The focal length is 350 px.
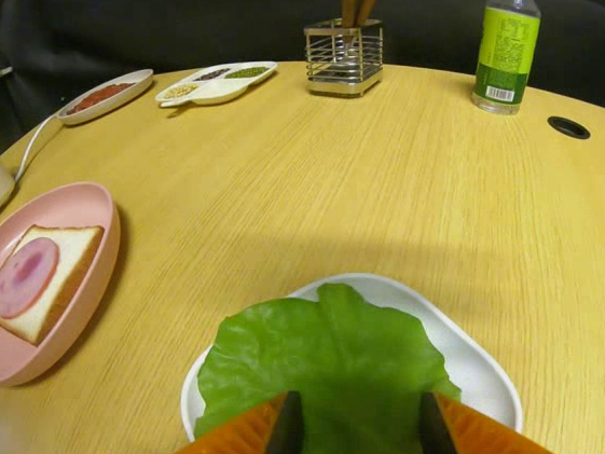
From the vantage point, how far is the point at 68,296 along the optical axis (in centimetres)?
20.5

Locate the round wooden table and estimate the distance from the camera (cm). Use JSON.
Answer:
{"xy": [582, 264], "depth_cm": 18.6}

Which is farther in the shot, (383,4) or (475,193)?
(383,4)

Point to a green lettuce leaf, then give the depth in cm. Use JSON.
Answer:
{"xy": [331, 371], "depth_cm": 14.5}

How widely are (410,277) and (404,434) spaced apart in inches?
4.28

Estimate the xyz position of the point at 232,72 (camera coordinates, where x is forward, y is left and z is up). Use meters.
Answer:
(0.524, 0.125, 0.290)

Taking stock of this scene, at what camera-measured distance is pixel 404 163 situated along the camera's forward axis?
0.293 m

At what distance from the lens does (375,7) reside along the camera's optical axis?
48.7cm

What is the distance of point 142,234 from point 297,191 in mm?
134

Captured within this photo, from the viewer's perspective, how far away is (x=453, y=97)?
1.298 ft

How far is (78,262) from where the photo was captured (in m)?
0.222

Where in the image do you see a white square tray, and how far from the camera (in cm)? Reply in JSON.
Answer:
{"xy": [476, 366], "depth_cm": 14.6}

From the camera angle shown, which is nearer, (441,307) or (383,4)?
(441,307)

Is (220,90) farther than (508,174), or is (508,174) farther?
(220,90)

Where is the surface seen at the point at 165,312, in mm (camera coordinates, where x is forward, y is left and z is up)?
(212, 91, -60)

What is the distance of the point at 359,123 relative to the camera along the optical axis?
0.359 metres

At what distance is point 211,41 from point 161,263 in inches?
24.06

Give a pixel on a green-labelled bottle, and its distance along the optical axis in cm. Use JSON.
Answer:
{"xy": [508, 47], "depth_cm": 28.5}

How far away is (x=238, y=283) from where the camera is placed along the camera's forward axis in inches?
8.69

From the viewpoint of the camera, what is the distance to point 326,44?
394mm

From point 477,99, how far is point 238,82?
32.6 cm
